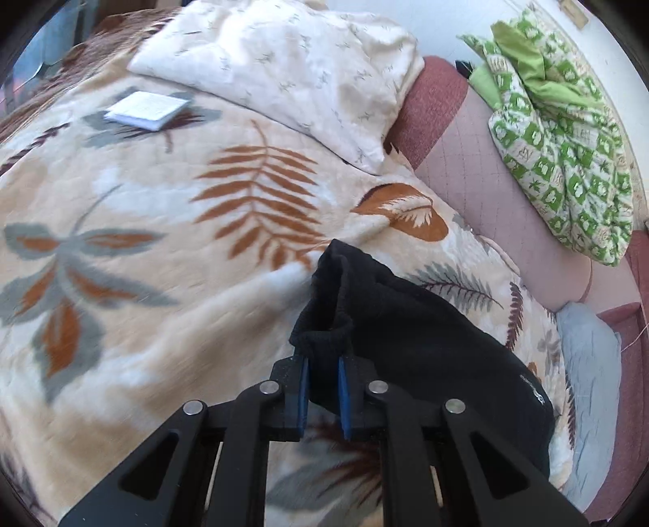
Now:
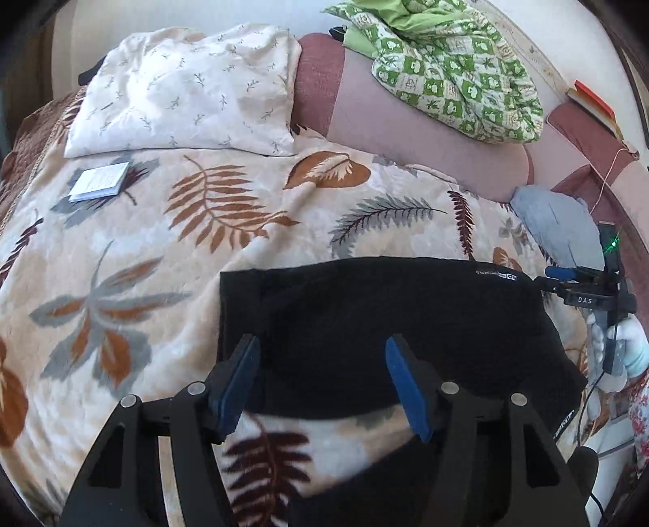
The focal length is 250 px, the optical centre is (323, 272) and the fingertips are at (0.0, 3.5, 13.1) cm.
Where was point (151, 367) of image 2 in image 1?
[94, 376]
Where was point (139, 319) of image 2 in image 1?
[105, 304]
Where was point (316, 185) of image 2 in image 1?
[389, 223]
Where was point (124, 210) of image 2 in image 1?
[152, 154]
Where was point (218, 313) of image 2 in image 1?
[199, 352]
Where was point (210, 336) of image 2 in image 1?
[179, 378]
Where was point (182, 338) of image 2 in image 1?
[144, 359]
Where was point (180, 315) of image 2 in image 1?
[153, 326]
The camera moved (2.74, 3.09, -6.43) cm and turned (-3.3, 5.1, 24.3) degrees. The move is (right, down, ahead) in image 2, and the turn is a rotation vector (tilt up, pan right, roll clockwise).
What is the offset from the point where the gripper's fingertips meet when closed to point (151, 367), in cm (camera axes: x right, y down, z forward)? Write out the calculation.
In image 1: (94, 376)
Lens distortion: too large to triangulate
Depth ≈ 13.9 cm
Right of the camera ≈ -12.3 cm
Down from the camera ≈ 6.8 cm
Offset = (right, down, depth) - fingertips = (-12.3, 6.8, 13.9) - (0.0, 3.5, 13.1) = (-12.3, 3.3, 0.8) cm
If I closed now, would that point be between the fingertips? no
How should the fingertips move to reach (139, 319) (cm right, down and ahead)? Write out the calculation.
In image 1: (105, 304)
Lens distortion: too large to triangulate
Depth ≈ 16.3 cm
Right of the camera ≈ -15.2 cm
Down from the camera ≈ 3.9 cm
Offset = (right, down, depth) - fingertips = (-15.2, 3.9, 16.3) - (0.0, 3.5, 13.1) = (-15.2, 0.4, 3.2) cm
If I closed now, would that point be between the fingertips? no
